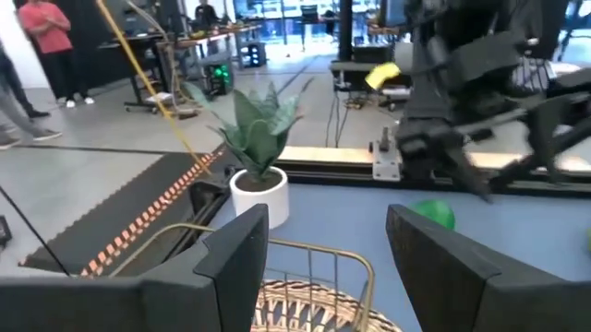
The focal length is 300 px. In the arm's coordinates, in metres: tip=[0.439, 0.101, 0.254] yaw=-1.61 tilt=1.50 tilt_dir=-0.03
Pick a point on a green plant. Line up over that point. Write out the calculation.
Green plant: at (255, 137)
Going straight down, the gripper lands: below the picture
Gap right in the picture ≈ -0.076 m
Gap up in the picture ≈ 0.304 m
Picture right, in the arm's axes = (cos(yaw), sin(yaw)) = (cos(-1.61), sin(-1.61)) = (-0.039, -0.999)
Picture up, in the arm's axes = (-sin(yaw), cos(yaw)) = (0.999, -0.039)
Move = gap right · picture right + gap up · picture up = -0.076 · (-0.039, -0.999) + 0.304 · (0.999, -0.039) = (0.307, 0.064) m
New position = tip + move = (0.439, 0.101) + (0.307, 0.064) = (0.746, 0.165) m
Distance to move = √(0.307² + 0.064²) = 0.314 m
Lined up before moving (within 0.02 m)? 0.314 ≥ 0.02, so no
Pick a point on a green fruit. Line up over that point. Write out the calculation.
Green fruit: at (434, 208)
Going straight down, the gripper lands: below the picture
Gap right in the picture ≈ 0.168 m
Gap up in the picture ≈ 0.269 m
Picture right, in the arm's axes = (cos(yaw), sin(yaw)) = (cos(-1.61), sin(-1.61)) = (-0.039, -0.999)
Picture up, in the arm's axes = (-sin(yaw), cos(yaw)) = (0.999, -0.039)
Move = gap right · picture right + gap up · picture up = 0.168 · (-0.039, -0.999) + 0.269 · (0.999, -0.039) = (0.262, -0.178) m
New position = tip + move = (0.439, 0.101) + (0.262, -0.178) = (0.701, -0.077) m
Distance to move = √(0.262² + (-0.178)²) = 0.317 m
Lined up before moving (within 0.02 m)? 0.317 ≥ 0.02, so no
